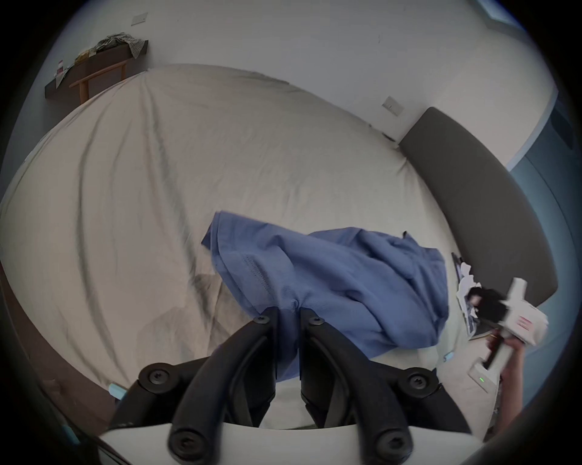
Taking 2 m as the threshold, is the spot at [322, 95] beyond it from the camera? no
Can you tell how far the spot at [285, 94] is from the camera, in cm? about 69.5 cm
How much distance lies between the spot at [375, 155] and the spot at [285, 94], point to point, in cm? about 54.7 cm
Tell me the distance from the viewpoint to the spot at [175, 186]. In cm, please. about 21.8 cm
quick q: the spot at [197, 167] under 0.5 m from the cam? yes
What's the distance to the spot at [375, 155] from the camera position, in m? about 0.658 m
